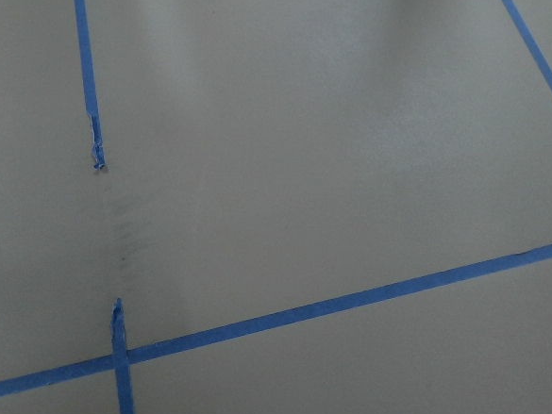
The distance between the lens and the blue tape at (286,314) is 0.320 m.
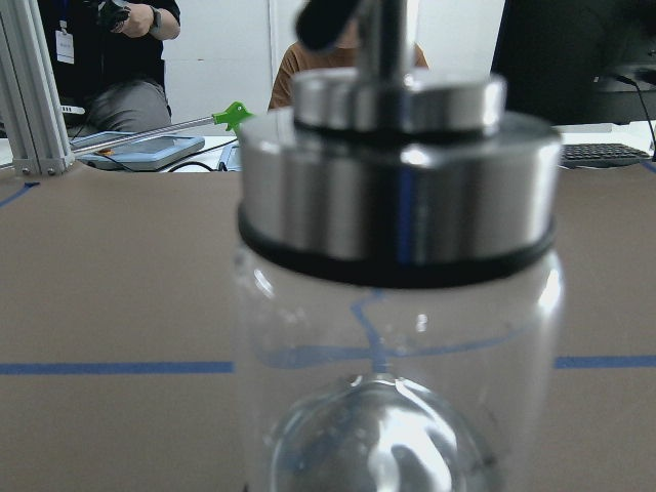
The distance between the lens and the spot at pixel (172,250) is 0.426 m.
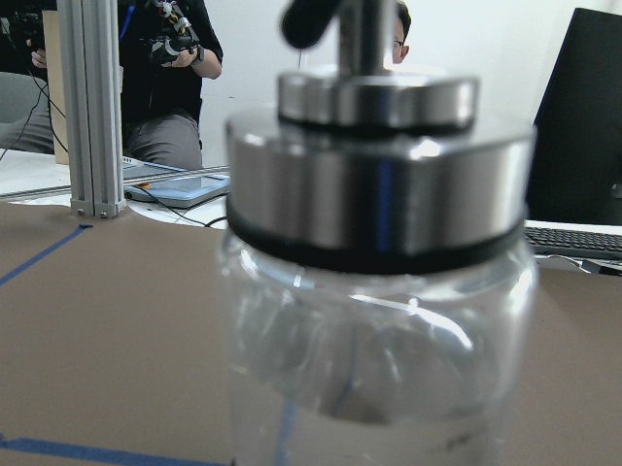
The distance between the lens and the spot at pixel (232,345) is 0.337 m.
